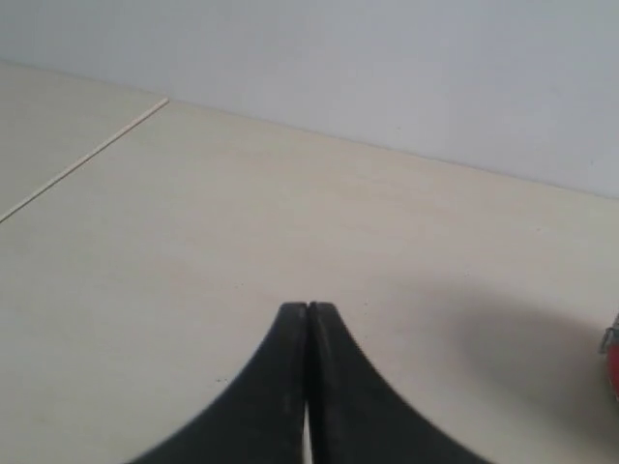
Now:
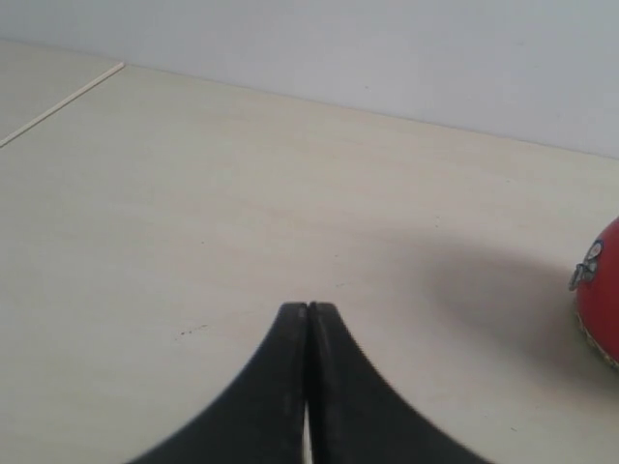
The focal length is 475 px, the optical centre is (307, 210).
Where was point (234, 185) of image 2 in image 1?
[268, 227]
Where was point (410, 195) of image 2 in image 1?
[440, 243]
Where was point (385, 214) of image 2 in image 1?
[415, 262]
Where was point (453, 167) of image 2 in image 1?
[484, 214]
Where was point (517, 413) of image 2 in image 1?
out of view
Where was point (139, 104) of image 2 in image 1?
[181, 141]
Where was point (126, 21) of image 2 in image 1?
[172, 61]
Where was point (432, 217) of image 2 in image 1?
[463, 267]
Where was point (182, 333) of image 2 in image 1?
[215, 380]
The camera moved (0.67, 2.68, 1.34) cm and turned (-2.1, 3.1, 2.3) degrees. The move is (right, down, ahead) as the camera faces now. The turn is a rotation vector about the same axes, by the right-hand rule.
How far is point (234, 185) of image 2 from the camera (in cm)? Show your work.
In image 1: (268, 227)
Lens distortion: small
With the camera's turn undone = (268, 227) rotated by (2.1, -3.1, -2.3) degrees = (242, 212)
Parallax in y = 212 - 185 = 27 px
Pixels from centre = 212 - 210 = 2 px
Depth = (focal length * move down - pixels from centre * move ahead) / parallax = (475 * 2.68 - 2 * 1.34) / 27 = (1273 - 2.68) / 27 = 1270.32 / 27 = 47.0 cm
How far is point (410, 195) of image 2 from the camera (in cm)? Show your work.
In image 1: (440, 243)
Lens distortion: small
With the camera's turn undone = (440, 243) rotated by (2.1, -3.1, -2.3) degrees = (413, 220)
Parallax in y = 220 - 195 = 25 px
Pixels from centre = 220 - 210 = 10 px
Depth = (focal length * move down - pixels from centre * move ahead) / parallax = (475 * 2.68 - 10 * 1.34) / 25 = (1273 - 13.4) / 25 = 1259.6 / 25 = 50.4 cm
